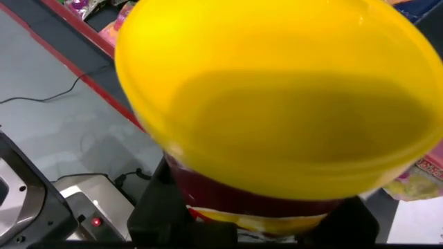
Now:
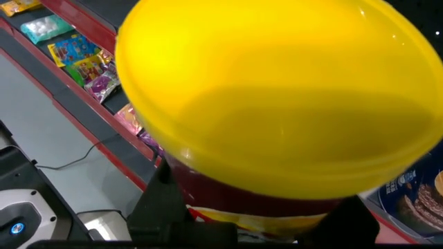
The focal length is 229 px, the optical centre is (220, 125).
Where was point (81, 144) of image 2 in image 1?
[65, 78]
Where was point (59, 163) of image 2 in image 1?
[45, 95]
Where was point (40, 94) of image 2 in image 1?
[15, 26]
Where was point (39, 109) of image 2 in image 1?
[17, 42]
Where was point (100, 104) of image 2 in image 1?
[83, 21]
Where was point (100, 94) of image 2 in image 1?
[81, 11]
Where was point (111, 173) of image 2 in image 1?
[98, 105]
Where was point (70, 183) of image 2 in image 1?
[58, 114]
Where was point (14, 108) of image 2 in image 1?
out of view
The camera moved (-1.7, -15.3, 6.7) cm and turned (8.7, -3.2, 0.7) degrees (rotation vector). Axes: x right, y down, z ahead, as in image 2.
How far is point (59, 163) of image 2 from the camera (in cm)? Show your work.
In image 1: (45, 95)
Lens distortion: small
With the camera's turn undone = (45, 95) rotated by (-8.7, 3.2, -0.7) degrees = (65, 132)
Disparity in y = 132 − 163 = -31 px
Pixels from centre = 132 − 125 = 7 px
Depth = (focal length × move down − pixels from centre × move ahead) / disparity = (229 × (-15.3) − 7 × 6.7) / (-31) = (-3503.7 − 46.9) / (-31) = -3550.6 / (-31) = 114.5 cm
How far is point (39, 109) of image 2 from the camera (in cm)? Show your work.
In image 1: (17, 42)
Lens distortion: small
With the camera's turn undone = (17, 42) rotated by (-8.7, 3.2, -0.7) degrees = (45, 84)
Disparity in y = 84 − 109 = -25 px
Pixels from centre = 84 − 125 = -41 px
Depth = (focal length × move down − pixels from centre × move ahead) / disparity = (229 × (-15.3) − (-41) × 6.7) / (-25) = (-3503.7 − (-274.7)) / (-25) = -3229 / (-25) = 129.2 cm
